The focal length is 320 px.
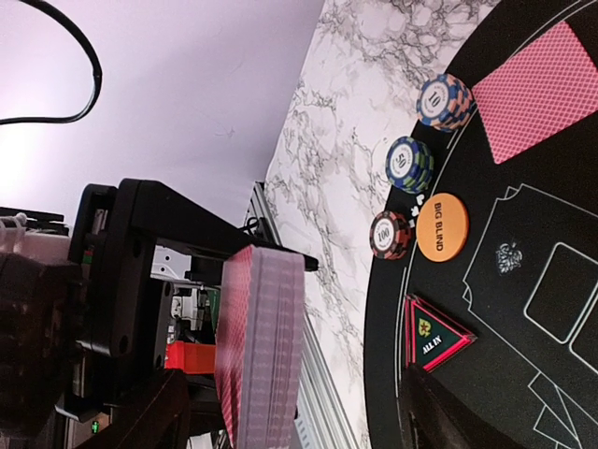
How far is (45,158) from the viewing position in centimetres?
56.5

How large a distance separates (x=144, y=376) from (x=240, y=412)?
85mm

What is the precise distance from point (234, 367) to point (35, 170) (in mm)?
764

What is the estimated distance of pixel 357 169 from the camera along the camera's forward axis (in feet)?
1.100

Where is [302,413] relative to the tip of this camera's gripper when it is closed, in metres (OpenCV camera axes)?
(0.013, 0.202, 0.282)

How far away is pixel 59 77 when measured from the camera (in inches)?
18.50

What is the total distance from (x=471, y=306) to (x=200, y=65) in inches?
22.57

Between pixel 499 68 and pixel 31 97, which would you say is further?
pixel 31 97

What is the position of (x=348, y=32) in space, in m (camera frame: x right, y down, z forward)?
(0.077, -0.256, 0.382)

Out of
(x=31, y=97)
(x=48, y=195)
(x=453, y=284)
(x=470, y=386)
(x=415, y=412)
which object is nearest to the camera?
(x=415, y=412)

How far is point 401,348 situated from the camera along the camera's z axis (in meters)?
0.235

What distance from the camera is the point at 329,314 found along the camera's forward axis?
35.4 centimetres

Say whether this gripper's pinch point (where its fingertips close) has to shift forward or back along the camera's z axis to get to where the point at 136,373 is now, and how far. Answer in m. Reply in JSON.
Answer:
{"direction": "forward", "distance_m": 0.036}

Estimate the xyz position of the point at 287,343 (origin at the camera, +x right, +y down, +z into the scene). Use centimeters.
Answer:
(-0.1, 3.4, 8.6)

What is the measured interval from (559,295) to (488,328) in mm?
52

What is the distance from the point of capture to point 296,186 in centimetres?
49.2

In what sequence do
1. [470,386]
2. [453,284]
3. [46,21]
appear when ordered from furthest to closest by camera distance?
[46,21] > [453,284] > [470,386]

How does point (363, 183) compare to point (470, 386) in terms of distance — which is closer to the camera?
point (470, 386)

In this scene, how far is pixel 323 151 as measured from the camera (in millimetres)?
415

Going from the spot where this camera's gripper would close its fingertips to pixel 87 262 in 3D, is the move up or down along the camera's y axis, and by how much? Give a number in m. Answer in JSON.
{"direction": "up", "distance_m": 0.036}

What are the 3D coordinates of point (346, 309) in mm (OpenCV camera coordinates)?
(57, 90, 323)

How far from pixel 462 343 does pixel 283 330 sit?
15.1 cm

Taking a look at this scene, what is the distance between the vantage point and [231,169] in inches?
27.48

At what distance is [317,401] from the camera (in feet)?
1.139

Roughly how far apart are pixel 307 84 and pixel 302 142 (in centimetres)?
10.4

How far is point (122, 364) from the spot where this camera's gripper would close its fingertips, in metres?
0.077

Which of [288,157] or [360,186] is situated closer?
[360,186]
